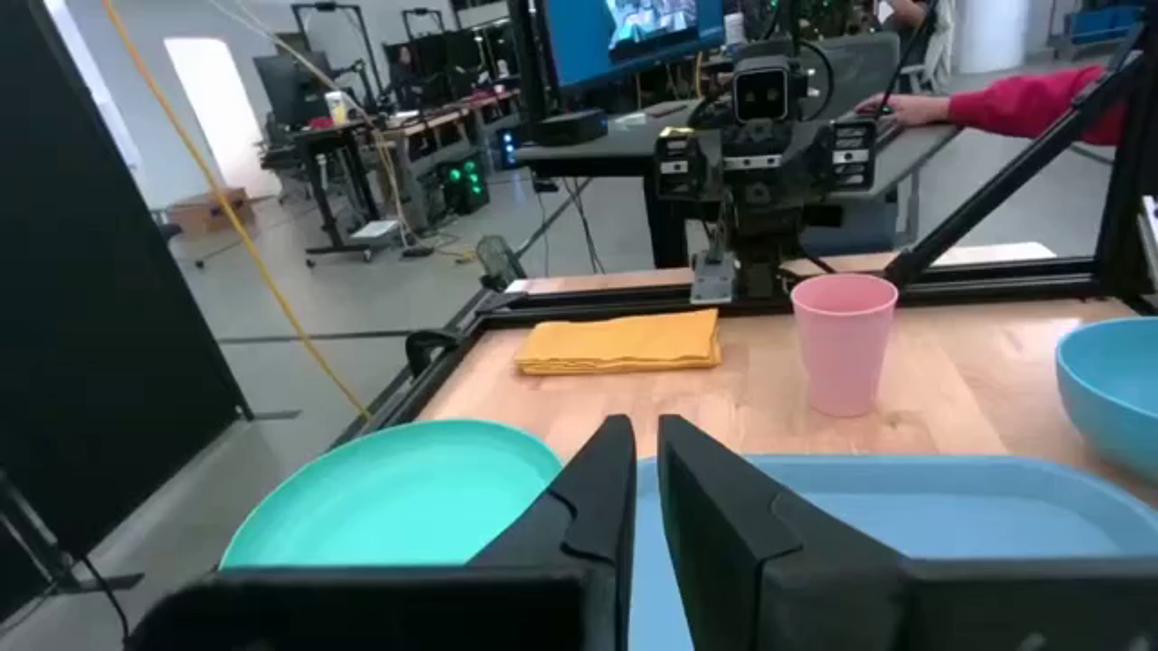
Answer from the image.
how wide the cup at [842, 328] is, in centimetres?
About 7.0 centimetres across.
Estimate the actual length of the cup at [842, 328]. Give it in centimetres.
Somewhere around 12.3 centimetres.
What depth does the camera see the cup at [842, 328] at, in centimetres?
It's roughly 46.1 centimetres from the lens.
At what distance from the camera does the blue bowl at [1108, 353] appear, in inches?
Around 17.2 inches.
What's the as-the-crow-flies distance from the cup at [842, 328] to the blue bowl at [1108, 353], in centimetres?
About 19.4 centimetres.
